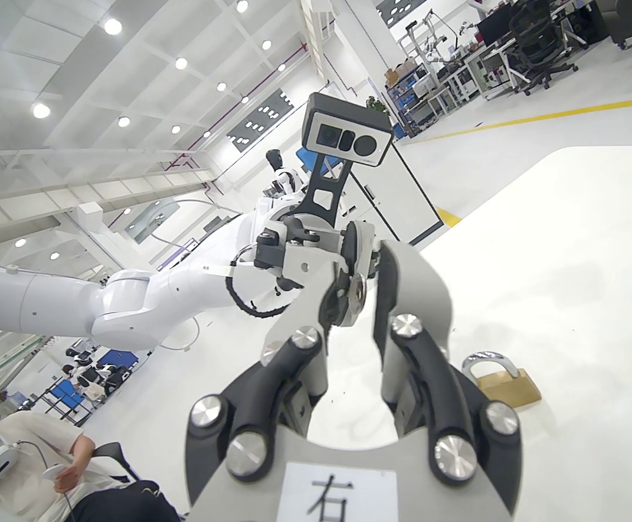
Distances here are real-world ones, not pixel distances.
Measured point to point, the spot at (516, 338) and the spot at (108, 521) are 1.28 m apart.
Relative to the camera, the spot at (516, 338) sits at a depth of 0.24 m.
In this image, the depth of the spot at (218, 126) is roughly 5.75 m.
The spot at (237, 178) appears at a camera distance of 5.58 m.
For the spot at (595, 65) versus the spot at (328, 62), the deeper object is the spot at (328, 62).
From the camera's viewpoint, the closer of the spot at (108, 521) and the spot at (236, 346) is the spot at (108, 521).
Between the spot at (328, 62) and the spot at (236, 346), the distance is 5.53 m.
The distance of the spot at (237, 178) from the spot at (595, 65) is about 5.42 m.
